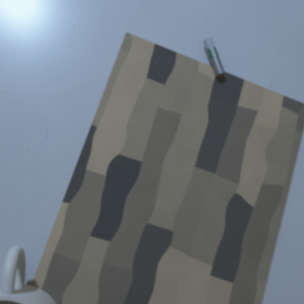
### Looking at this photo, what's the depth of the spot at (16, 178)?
391 mm

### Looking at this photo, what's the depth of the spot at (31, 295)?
319 mm

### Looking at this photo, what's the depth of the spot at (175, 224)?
401 mm

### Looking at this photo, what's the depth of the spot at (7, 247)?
375 mm

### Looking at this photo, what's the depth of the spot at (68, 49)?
431 mm

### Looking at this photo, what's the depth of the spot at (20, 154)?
397 mm

